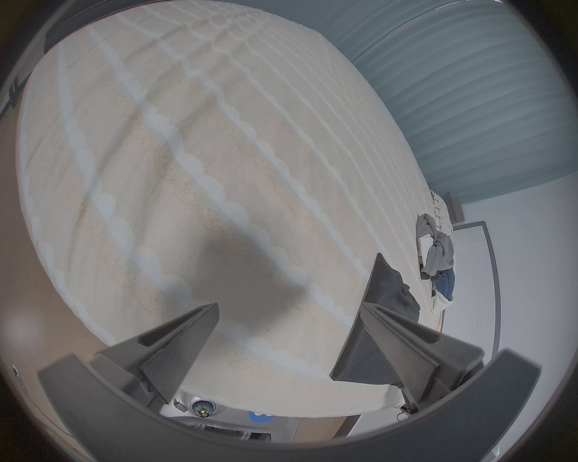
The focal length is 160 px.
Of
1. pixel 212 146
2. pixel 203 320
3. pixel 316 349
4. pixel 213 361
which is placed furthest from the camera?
pixel 316 349

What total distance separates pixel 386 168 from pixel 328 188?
0.960 ft

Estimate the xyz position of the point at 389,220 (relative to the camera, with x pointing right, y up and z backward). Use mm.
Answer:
(232, 26, -315)

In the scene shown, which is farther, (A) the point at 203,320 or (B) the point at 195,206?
(B) the point at 195,206

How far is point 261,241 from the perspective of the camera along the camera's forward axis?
0.460ft

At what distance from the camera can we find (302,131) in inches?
7.91

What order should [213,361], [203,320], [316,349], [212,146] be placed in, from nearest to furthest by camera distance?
1. [203,320]
2. [213,361]
3. [212,146]
4. [316,349]

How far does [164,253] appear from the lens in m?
0.094

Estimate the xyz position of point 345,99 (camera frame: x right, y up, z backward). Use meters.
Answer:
(0.157, 0.361, -0.332)

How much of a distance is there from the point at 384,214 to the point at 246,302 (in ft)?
1.041

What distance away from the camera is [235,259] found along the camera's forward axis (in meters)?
0.124

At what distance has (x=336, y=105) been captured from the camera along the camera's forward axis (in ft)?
0.939

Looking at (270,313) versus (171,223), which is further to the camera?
(270,313)

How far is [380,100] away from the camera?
2.348 feet

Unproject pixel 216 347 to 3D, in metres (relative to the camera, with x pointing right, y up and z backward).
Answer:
(-0.057, -0.092, -0.100)

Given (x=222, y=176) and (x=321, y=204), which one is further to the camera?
(x=321, y=204)

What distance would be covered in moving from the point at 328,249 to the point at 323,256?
0.039 feet

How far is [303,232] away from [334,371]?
18.6 cm

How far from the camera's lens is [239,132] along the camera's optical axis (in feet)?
0.477

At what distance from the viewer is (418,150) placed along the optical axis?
3.359 feet

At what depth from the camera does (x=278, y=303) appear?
5.45 inches

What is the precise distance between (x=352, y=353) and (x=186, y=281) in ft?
0.704

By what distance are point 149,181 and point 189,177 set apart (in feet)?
0.108
